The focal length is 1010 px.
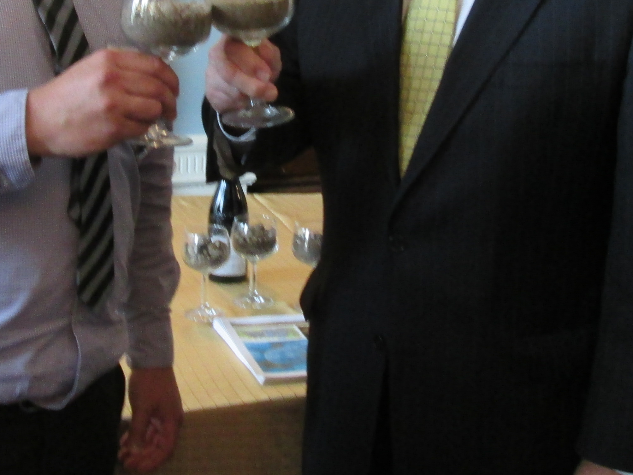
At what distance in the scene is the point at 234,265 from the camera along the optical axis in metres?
2.14

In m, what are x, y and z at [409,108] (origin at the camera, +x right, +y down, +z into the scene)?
(0.13, -0.18, 1.38)

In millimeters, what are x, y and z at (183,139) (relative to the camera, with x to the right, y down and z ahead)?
(-175, -129, 1316)

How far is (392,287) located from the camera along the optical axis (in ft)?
4.49

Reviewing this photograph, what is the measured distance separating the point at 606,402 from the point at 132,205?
68cm

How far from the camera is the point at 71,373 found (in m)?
1.24

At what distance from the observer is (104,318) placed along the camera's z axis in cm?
129

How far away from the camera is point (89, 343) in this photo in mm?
1254

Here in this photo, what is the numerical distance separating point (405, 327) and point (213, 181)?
97.7 inches

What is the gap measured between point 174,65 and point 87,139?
237cm

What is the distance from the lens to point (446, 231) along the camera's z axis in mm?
1318

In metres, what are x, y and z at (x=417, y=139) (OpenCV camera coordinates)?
(0.13, -0.13, 1.32)

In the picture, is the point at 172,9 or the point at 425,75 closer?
the point at 172,9

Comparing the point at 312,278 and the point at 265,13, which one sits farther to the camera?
the point at 312,278

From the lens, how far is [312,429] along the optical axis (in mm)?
1519

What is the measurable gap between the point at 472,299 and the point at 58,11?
0.64 metres

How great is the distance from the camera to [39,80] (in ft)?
3.90

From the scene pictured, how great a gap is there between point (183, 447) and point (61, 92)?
2.39 ft

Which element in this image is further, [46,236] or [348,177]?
[348,177]

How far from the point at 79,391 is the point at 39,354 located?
82 millimetres

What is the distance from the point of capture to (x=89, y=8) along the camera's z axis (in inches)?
50.8
